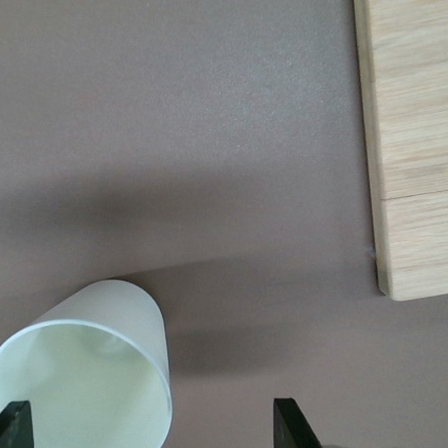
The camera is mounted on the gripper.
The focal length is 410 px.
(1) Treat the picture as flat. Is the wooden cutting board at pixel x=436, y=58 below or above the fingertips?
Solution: above
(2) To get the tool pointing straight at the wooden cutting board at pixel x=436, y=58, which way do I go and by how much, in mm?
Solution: 129 millimetres to the right / 146 millimetres up
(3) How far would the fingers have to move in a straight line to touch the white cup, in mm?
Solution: 77 millimetres
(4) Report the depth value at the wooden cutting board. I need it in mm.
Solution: 185 millimetres
